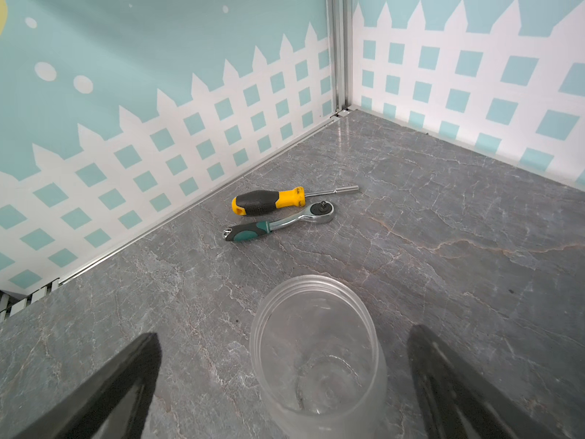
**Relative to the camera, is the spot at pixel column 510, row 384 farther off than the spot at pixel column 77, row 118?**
no

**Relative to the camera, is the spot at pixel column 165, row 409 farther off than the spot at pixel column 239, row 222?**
no

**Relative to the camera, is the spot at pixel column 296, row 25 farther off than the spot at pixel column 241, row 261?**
yes

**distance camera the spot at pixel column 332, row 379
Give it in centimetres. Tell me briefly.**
22.2 cm, roughly.

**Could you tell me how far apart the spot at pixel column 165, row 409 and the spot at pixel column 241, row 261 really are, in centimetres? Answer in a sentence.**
That's roughly 15.7 cm.

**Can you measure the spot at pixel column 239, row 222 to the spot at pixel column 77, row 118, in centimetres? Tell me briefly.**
26.6 cm

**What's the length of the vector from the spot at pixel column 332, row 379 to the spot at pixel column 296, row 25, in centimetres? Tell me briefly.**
Roughly 51.2 cm in a straight line.

